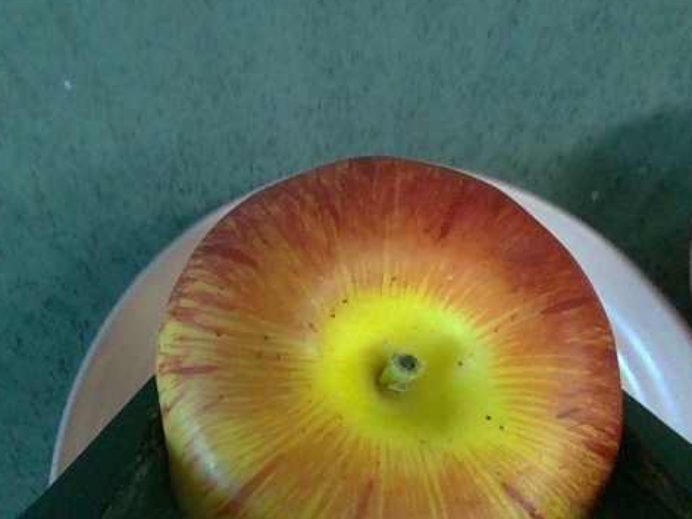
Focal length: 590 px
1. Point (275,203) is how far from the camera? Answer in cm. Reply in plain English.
Measured from the camera, point (275,203) is 8.6 centimeters away.
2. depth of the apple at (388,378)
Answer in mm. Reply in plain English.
From where the picture was taken, the apple at (388,378) is about 77 millimeters away.
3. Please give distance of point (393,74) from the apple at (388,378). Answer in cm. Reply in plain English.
Going straight from point (393,74) to the apple at (388,378) covers 21.4 centimeters.
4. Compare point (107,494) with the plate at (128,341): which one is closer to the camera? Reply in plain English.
From the camera's viewpoint, the closer of point (107,494) and the plate at (128,341) is point (107,494).
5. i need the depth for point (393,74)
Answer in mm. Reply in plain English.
The estimated depth of point (393,74) from the camera is 266 millimeters.
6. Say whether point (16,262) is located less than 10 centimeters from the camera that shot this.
No
